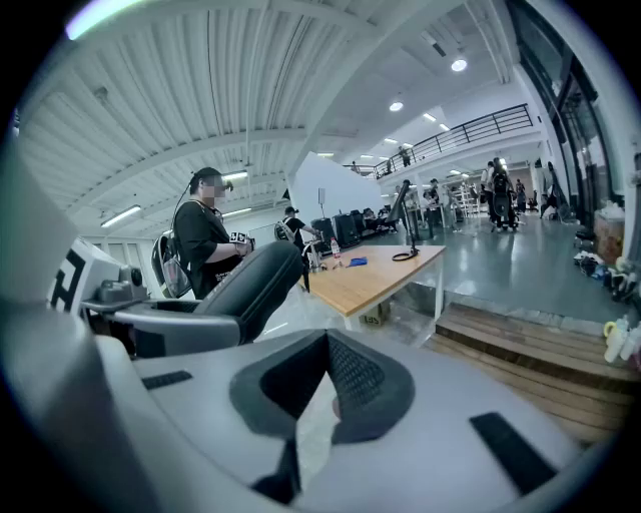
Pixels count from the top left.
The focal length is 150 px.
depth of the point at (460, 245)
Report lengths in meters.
2.33m.

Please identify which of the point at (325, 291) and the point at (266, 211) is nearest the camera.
The point at (325, 291).

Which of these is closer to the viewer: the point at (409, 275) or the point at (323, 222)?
The point at (409, 275).

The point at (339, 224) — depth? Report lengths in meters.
4.77m.

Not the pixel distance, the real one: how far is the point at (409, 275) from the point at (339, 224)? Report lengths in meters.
4.14m.

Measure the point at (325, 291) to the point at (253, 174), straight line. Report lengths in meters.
4.07m.

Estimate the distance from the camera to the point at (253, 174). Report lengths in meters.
3.59m.

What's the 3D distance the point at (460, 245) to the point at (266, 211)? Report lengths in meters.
5.73m.

